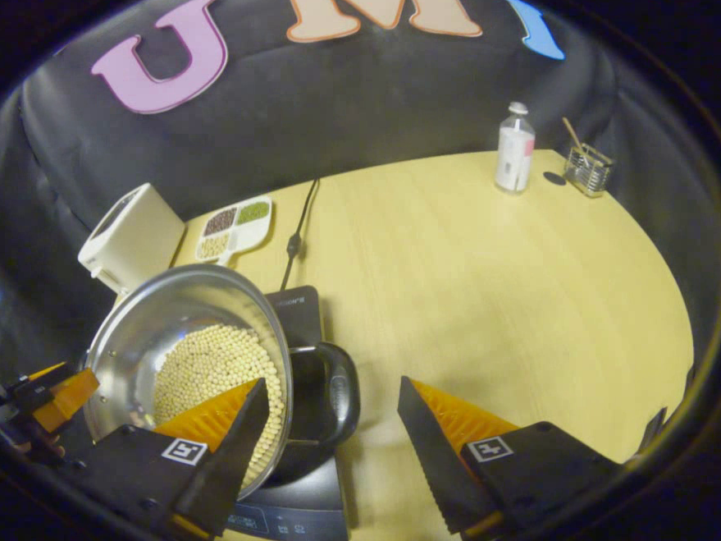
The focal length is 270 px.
measured depth of the spot at (513,388) = 213 mm
range the bottle near (513,148) to the pot near (169,320) = 566 mm
Distance (the yellow table near (505,289), the spot at (513,388)) = 134 mm
measured depth of the yellow table near (505,289) = 288 mm
Euclidean distance the spot at (376,320) to the spot at (203,396) = 213 mm
nearest to cam (the bottle near (513,148)|the pot near (169,320)) = the pot
straight-line distance the spot at (540,181) to the spot at (449,405) = 534 mm
estimated 3D distance, the spot at (426,232) to the spot at (414,177) = 168 mm
